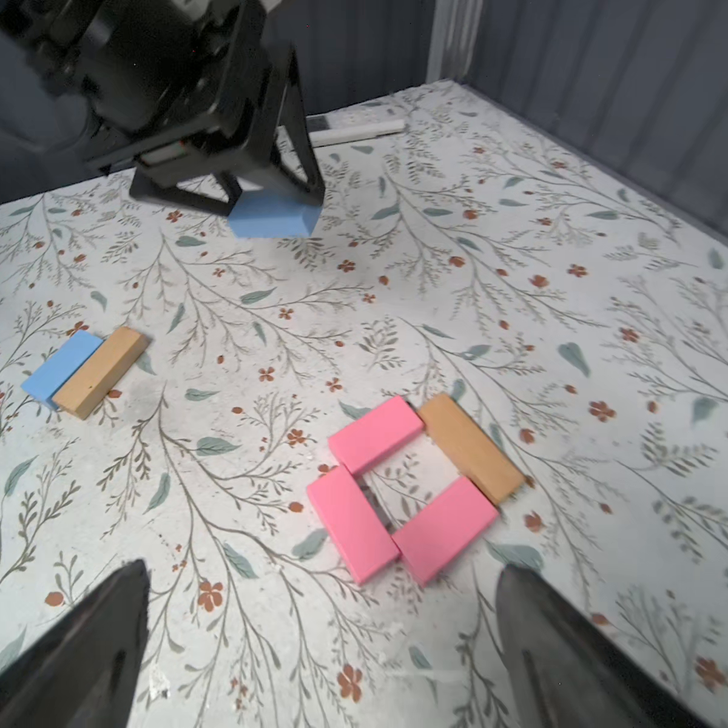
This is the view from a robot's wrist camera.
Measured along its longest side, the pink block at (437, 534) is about 61 millimetres.
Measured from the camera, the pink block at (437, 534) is 238 millimetres away.
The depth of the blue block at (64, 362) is 323 millimetres.
